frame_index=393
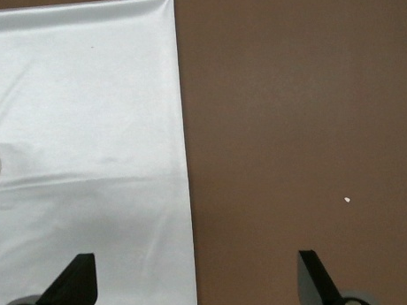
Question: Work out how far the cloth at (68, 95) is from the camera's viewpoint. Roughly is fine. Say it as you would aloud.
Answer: sixty-five centimetres

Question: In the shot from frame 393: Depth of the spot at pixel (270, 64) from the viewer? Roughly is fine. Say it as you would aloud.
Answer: sixty-two centimetres

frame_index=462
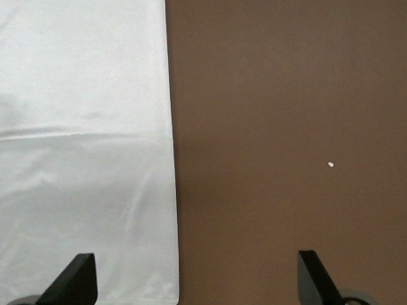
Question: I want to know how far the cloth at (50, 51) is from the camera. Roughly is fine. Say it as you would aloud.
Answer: sixty-three centimetres

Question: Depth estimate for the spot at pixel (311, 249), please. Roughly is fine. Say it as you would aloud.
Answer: sixty-six centimetres

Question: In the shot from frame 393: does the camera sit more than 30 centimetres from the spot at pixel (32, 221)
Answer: yes

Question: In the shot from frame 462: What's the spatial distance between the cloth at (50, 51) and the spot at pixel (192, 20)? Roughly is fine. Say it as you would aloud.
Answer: twenty-seven centimetres

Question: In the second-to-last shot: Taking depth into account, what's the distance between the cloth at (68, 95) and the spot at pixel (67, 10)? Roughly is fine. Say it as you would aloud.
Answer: sixteen centimetres

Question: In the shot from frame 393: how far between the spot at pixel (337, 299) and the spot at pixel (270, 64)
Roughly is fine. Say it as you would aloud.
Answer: fifty-five centimetres

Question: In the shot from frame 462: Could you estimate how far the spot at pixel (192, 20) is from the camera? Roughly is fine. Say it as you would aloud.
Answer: sixty centimetres

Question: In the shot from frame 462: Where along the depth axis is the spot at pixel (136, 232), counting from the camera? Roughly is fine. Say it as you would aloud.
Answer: sixty-eight centimetres

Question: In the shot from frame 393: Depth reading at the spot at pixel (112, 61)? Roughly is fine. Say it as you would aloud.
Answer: sixty-four centimetres

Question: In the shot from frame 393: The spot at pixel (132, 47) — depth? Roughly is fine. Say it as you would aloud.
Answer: sixty-three centimetres

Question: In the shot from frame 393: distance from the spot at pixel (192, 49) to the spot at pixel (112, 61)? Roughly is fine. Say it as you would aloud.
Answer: fifteen centimetres

